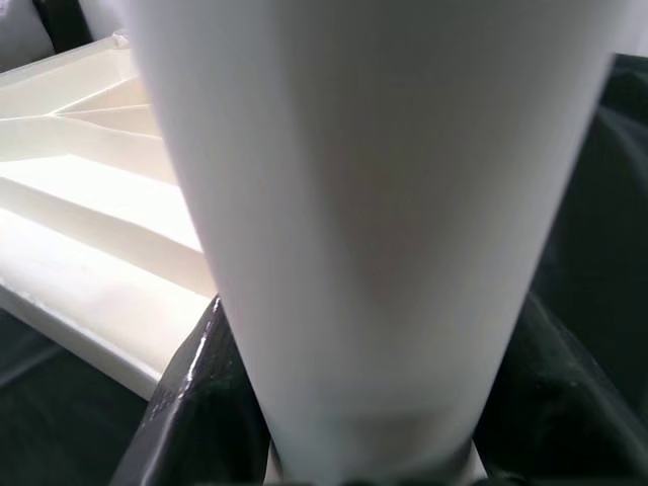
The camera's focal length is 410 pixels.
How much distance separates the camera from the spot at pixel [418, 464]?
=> 6.1 centimeters
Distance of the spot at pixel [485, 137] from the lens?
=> 4.8 centimeters
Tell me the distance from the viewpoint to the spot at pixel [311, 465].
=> 6.3 centimeters
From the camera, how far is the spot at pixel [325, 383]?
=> 5.5 centimeters
